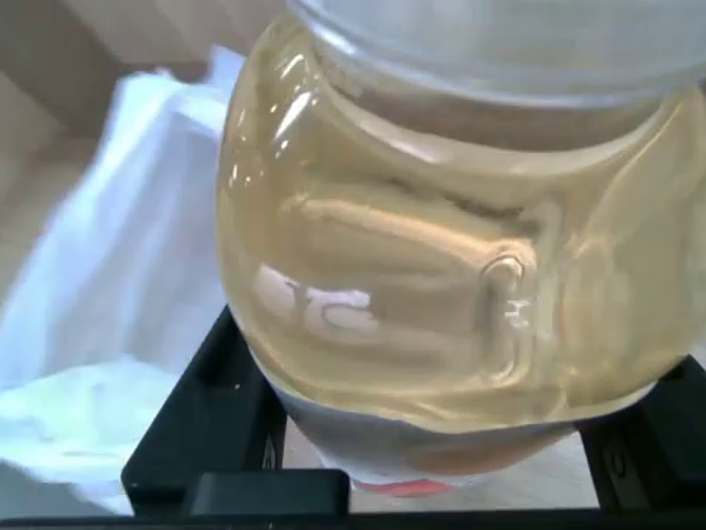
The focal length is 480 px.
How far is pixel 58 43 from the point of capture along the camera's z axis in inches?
27.47

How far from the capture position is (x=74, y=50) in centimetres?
71.7

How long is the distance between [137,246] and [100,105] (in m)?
0.381

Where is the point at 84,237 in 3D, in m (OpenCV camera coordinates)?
(-0.229, -0.023, 0.419)

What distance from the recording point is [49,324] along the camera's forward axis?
15.88 inches

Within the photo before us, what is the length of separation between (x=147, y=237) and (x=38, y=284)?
0.092 meters

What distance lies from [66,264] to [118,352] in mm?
86

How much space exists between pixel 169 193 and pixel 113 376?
0.160 metres

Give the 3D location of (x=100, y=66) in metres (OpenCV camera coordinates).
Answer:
(-0.384, -0.303, 0.745)

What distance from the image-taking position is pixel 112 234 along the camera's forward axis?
0.433 m

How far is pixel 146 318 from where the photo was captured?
0.435 m

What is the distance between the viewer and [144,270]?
456mm

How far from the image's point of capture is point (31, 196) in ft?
2.110

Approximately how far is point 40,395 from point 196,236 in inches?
6.78

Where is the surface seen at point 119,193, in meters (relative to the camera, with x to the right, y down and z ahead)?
(-0.197, -0.061, 0.414)

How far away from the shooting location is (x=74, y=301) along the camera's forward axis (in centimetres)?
42.3

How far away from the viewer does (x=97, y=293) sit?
43.9 centimetres
